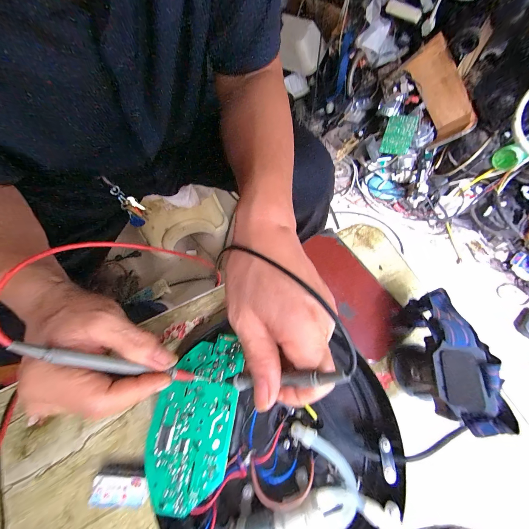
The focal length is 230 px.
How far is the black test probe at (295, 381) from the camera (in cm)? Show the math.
Edge pixels: (229, 382), (348, 377)
Physical span ≈ 8.5 cm
Span in pixels = √((348 - 229)² + (382 - 377)²) = 119 px
Depth = focal length × physical span / span in pixels = 230 × 8.5 / 119 = 16.4 cm
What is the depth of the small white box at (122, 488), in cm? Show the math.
Edge pixels: (91, 492), (148, 492)
Physical span ≈ 5.5 cm
Span in pixels = 148 - 91 = 57 px
Depth = focal length × physical span / span in pixels = 230 × 5.5 / 57 = 22.2 cm
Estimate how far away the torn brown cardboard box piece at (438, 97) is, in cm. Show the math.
Edge pixels: (420, 47), (456, 139)
Physical span ≈ 32.7 cm
Span in pixels = √((456 - 420)² + (139 - 47)²) = 99 px
Depth = focal length × physical span / span in pixels = 230 × 32.7 / 99 = 76.0 cm
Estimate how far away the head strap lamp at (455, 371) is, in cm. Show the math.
Edge pixels: (410, 300), (515, 434)
Physical span ≈ 17.0 cm
Span in pixels = √((515 - 410)² + (434 - 300)²) = 170 px
Depth = focal length × physical span / span in pixels = 230 × 17.0 / 170 = 23.0 cm
